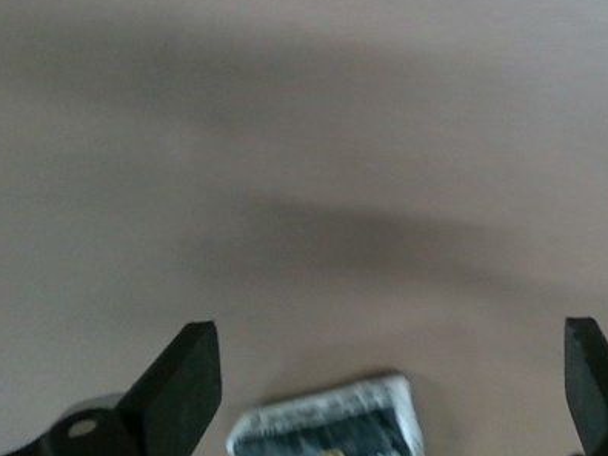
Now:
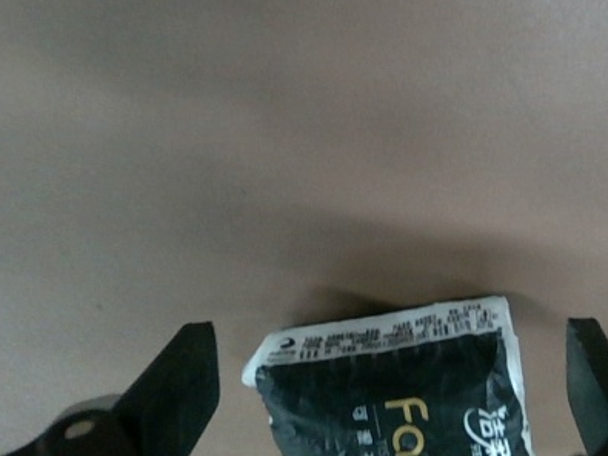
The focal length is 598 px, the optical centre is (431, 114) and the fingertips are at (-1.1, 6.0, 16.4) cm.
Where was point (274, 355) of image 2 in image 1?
[247, 432]
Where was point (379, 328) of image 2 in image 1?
[317, 404]
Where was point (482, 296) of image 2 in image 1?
[387, 375]
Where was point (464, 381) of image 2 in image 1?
[371, 439]
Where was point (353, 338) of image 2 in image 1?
[299, 411]
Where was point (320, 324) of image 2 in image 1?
[280, 403]
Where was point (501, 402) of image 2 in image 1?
[396, 452]
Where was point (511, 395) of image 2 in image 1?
[405, 447]
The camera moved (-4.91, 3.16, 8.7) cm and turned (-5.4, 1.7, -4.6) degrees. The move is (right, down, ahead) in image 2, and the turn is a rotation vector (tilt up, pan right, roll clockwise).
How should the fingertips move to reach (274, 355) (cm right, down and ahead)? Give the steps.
In image 1: (247, 432)
Lens distortion: small
Without the rotation = (247, 432) rotated by (5.4, -1.7, 4.6) degrees = (214, 350)
Disparity in x = 214 - 274 = -60 px
Pixels from centre = 214 - 431 = -217 px
Depth = (focal length · move right - pixels from centre · move ahead) / disparity = (598 · (-4.91) - (-217) · 8.7) / (-60) = (-2936.18 - (-1887.9)) / (-60) = -1048.28 / (-60) = 17.5 cm
Right of the camera = (x - centre x) · depth / focal length = (274 - 431) · 17.5 / 598 = -4.6 cm
Down from the camera = (y - centre y) · depth / focal length = (355 - 114) · 17.5 / 598 = 7.1 cm
Offset = (right, down, depth) - fingertips = (-4.6, 7.1, 17.5) - (-1.1, 6.0, 16.4) = (-3.5, 1.1, 1.1) cm
Between the fingers? maybe
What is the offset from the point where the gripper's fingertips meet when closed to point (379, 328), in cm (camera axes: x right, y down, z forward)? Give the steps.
In image 1: (317, 404)
Lens distortion: small
Without the rotation = (317, 404) rotated by (5.4, -1.7, 4.6) degrees = (283, 329)
Disparity in x = 283 - 379 = -96 px
Pixels from centre = 283 - 431 = -148 px
Depth = (focal length · move right - pixels from centre · move ahead) / disparity = (598 · (-4.91) - (-148) · 8.7) / (-96) = (-2936.18 - (-1287.6)) / (-96) = -1648.58 / (-96) = 17.2 cm
Right of the camera = (x - centre x) · depth / focal length = (379 - 431) · 17.2 / 598 = -1.5 cm
Down from the camera = (y - centre y) · depth / focal length = (328 - 114) · 17.2 / 598 = 6.2 cm
Offset = (right, down, depth) - fingertips = (-1.5, 6.2, 17.2) - (-1.1, 6.0, 16.4) = (-0.4, 0.2, 0.8) cm
Between the fingers? maybe
